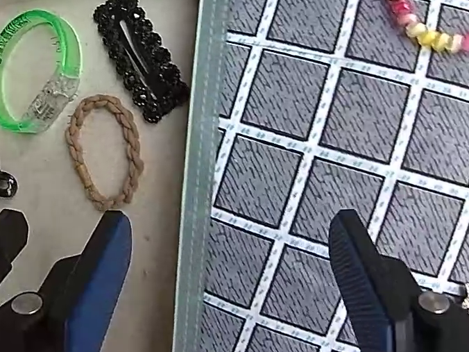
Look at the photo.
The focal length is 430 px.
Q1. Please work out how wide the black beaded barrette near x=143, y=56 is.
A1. 3.0cm.

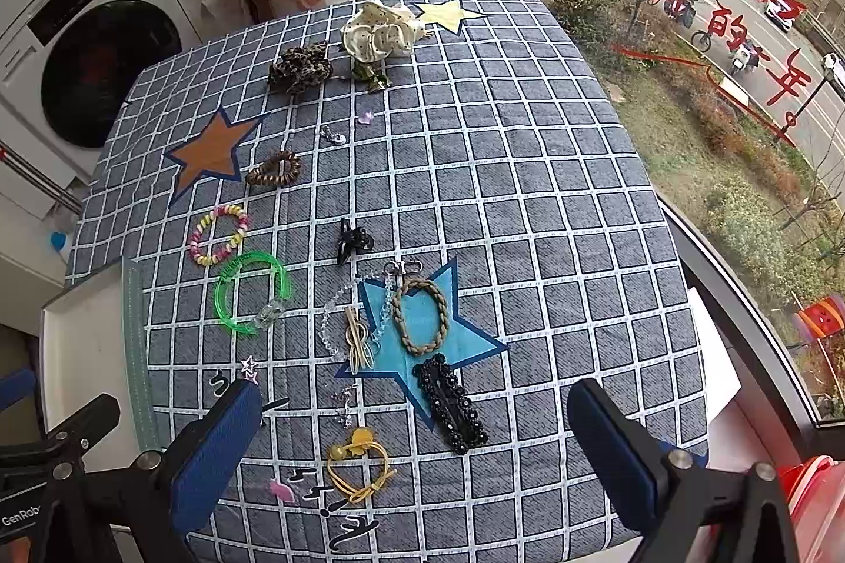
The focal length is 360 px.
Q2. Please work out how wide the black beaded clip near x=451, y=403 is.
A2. 3.2cm.

